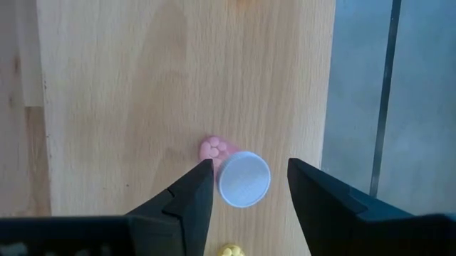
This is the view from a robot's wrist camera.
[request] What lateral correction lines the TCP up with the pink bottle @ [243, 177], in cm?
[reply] 0.6 centimeters to the left
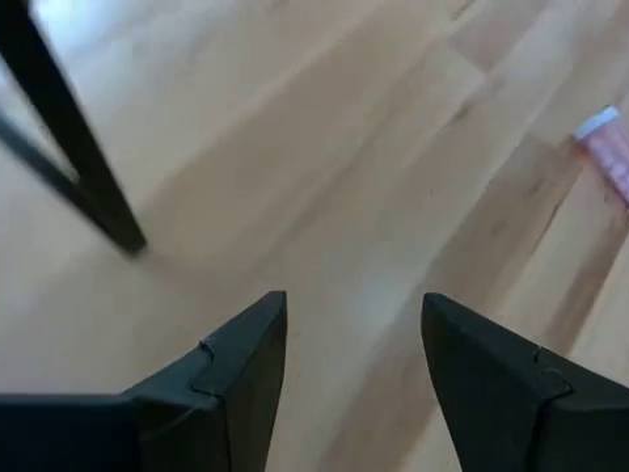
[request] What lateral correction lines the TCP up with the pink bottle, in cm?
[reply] 17.9 centimeters to the right
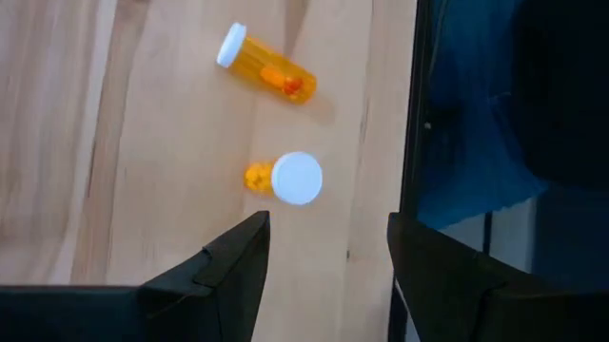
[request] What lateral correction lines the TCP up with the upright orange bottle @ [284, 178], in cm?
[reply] 2.1 centimeters to the left
